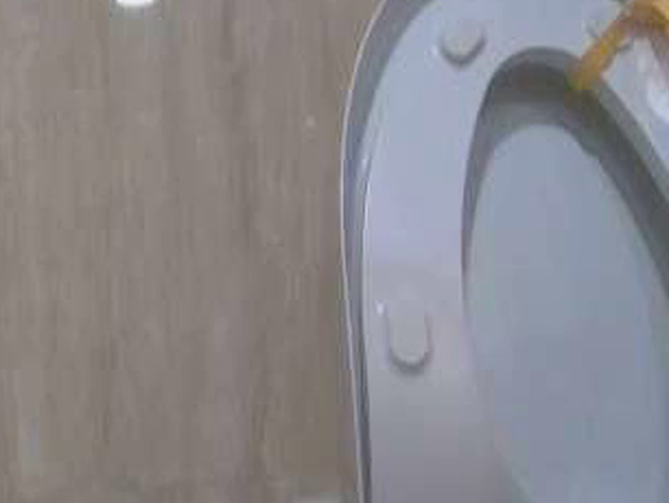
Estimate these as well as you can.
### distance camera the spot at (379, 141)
The scene depth at the spot at (379, 141) is 59 cm.

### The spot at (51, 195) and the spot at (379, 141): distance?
Measured point to point, the spot at (51, 195) and the spot at (379, 141) are 44 cm apart.

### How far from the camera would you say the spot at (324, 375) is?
The spot at (324, 375) is at a depth of 87 cm.

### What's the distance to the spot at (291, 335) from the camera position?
Seen from the camera, the spot at (291, 335) lies at a depth of 87 cm.

